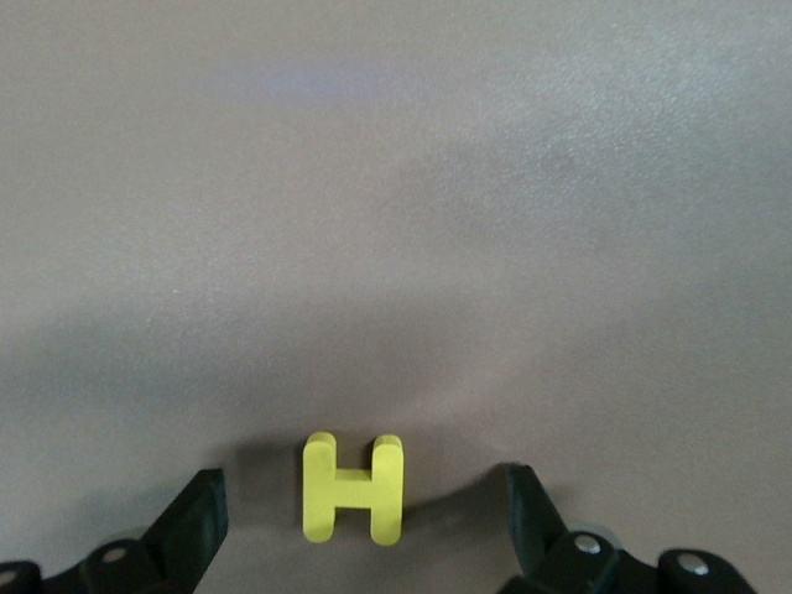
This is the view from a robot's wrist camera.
Q1. In this image, is the yellow letter less than 6 cm from the tips of the fingers? Reply YES or NO.
A1. YES

